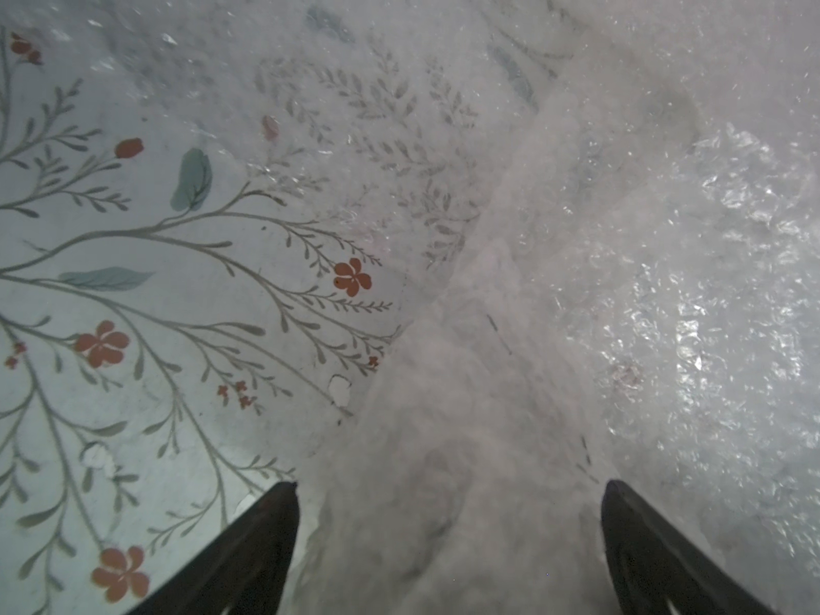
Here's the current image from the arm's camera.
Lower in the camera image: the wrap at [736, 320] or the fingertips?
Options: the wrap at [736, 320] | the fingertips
the fingertips

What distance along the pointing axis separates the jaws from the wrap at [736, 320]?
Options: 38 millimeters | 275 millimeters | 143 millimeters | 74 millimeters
74 millimeters

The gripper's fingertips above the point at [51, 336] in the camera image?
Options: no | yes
no

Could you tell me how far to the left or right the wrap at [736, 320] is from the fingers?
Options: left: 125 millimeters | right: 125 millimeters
right: 125 millimeters

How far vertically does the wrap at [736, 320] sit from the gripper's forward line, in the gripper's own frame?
Up: 11 millimeters.

